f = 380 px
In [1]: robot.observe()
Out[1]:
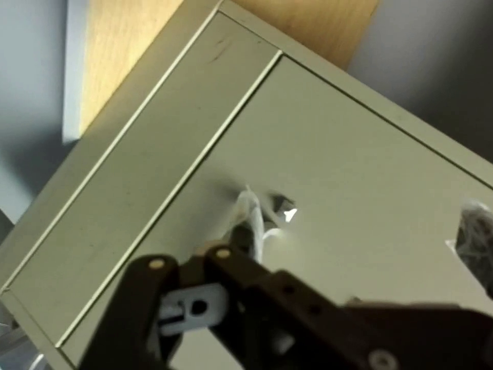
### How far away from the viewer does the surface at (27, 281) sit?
The depth is 383 mm.

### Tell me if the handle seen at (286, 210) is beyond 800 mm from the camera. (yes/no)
No.

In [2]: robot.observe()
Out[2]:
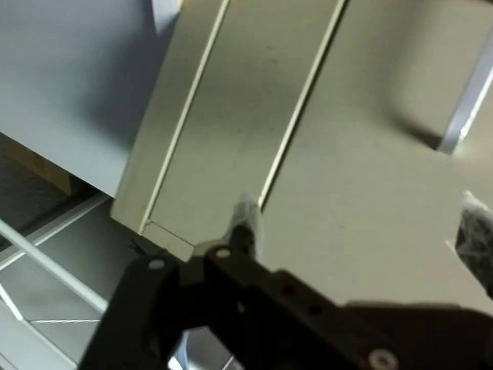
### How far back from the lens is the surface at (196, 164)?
The depth is 277 mm.

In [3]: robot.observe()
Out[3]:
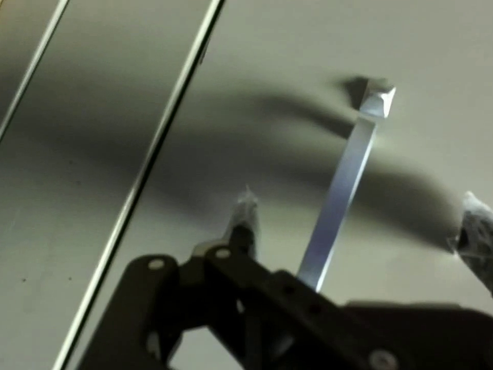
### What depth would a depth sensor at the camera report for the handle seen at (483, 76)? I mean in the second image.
Its depth is about 196 mm.

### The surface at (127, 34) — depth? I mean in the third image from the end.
Estimated at 365 mm.

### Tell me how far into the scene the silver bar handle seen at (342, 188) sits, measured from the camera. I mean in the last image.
Approximately 167 mm.

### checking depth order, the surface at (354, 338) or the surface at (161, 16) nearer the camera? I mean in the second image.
I'd say the surface at (354, 338).

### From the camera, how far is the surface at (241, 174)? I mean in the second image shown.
Its depth is about 262 mm.

